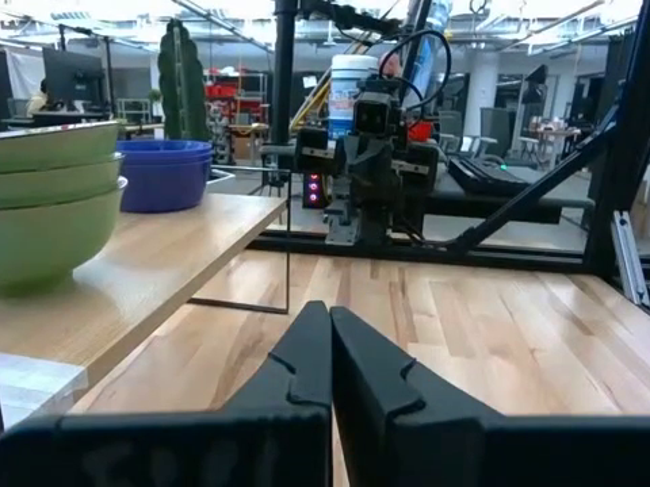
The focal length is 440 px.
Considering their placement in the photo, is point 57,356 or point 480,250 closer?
point 57,356

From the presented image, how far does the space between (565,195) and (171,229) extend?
37.37 inches

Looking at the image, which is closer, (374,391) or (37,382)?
(374,391)

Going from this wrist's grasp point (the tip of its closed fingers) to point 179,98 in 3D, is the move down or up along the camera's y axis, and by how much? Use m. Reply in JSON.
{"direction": "up", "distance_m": 0.252}

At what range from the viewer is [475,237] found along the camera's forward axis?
77.7cm

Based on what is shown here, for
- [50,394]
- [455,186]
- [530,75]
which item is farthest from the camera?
[530,75]

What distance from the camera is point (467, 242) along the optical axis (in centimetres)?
77.8

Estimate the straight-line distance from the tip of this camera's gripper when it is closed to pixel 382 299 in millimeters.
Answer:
510

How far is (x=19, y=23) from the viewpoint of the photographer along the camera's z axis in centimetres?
379.9

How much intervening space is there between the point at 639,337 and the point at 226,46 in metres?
4.271

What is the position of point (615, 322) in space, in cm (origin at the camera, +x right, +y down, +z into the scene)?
(37.1, 10.2, 58.5)

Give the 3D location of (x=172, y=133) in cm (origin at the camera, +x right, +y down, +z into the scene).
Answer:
(-25.2, -18.2, 70.7)

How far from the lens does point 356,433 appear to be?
7.9 cm

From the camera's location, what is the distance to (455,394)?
0.066 meters

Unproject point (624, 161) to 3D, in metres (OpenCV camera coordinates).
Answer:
(0.465, -0.127, 0.713)

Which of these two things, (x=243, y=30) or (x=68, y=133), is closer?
(x=68, y=133)

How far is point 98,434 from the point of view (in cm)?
3.4

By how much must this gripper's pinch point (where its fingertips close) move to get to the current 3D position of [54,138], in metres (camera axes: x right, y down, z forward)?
(-0.134, -0.071, 0.094)

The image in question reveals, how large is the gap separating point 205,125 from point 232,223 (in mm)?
372

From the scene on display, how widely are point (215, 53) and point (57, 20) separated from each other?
145.5 centimetres

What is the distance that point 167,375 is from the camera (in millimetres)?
410

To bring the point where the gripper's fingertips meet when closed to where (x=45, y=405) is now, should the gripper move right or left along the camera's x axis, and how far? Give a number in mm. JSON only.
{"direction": "left", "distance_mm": 105}

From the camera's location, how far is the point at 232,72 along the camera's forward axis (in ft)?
13.291

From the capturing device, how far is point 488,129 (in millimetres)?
3928

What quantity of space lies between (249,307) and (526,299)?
39.0cm

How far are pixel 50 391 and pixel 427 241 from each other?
0.698 m

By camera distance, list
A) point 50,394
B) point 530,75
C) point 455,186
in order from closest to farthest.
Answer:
point 50,394, point 455,186, point 530,75
